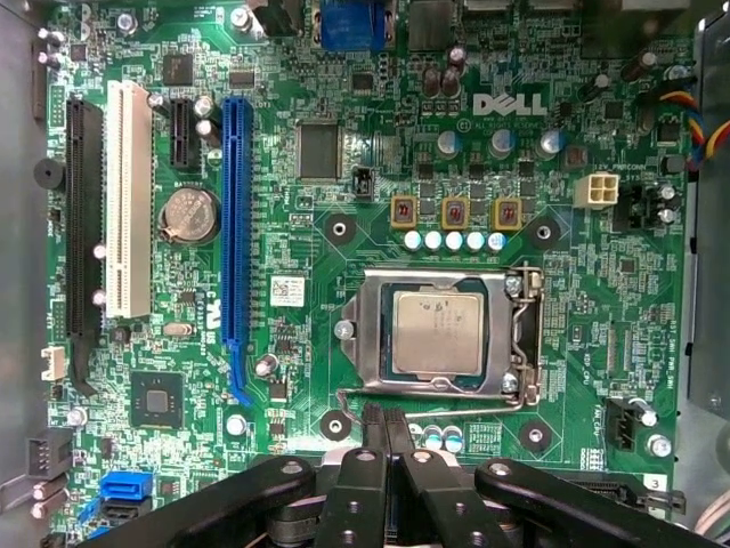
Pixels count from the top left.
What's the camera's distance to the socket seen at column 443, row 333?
6.5 inches
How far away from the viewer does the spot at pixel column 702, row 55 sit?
6.6 inches
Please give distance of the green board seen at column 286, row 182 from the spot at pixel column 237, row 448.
4.2 inches
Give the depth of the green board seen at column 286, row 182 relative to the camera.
6.8 inches
